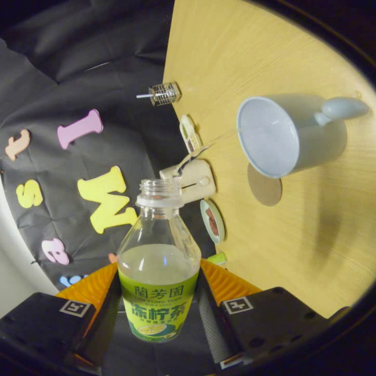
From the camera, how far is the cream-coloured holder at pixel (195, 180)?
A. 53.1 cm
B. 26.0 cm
A
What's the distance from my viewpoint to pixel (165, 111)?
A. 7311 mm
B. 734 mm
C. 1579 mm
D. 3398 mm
B
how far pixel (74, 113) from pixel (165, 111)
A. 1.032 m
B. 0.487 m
B
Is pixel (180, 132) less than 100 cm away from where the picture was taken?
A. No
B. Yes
B
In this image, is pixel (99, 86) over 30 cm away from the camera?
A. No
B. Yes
B
